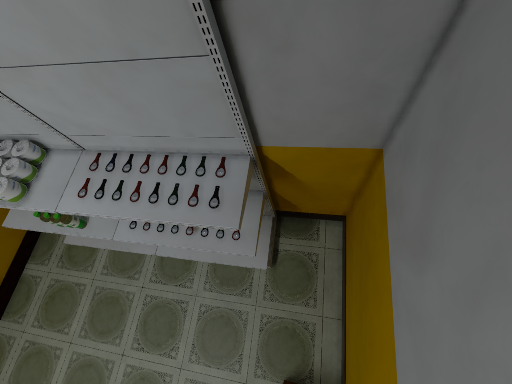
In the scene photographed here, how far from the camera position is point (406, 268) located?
2.391 feet

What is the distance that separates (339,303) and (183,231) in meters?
1.243

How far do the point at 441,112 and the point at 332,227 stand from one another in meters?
1.531

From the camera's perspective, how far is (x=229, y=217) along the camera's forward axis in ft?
3.421

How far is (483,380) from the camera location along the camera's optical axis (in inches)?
15.77

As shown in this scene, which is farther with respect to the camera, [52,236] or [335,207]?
[52,236]

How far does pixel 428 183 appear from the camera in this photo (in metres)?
0.627

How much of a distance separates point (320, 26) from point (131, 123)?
82.5cm

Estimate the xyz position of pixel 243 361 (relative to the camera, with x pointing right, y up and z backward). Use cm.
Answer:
(-9.0, -122.2, -176.7)

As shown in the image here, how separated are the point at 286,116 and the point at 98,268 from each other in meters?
2.260

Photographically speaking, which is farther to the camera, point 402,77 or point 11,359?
point 11,359

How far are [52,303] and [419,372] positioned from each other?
2781 mm

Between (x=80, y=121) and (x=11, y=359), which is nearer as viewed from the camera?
(x=80, y=121)

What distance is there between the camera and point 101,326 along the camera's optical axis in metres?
2.036

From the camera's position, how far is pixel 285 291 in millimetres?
1899

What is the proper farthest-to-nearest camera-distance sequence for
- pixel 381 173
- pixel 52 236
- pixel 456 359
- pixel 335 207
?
pixel 52 236 → pixel 335 207 → pixel 381 173 → pixel 456 359

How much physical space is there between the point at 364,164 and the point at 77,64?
1.192 metres

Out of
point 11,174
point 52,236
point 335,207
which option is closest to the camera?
point 11,174

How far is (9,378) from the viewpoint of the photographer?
6.566 feet

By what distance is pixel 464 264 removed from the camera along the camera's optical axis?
466mm

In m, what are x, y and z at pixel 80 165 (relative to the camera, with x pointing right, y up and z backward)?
(-0.933, 0.141, -1.303)

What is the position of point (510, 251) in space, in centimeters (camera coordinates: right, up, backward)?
(37.8, -8.8, -36.4)

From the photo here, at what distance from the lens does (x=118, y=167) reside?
4.112 ft
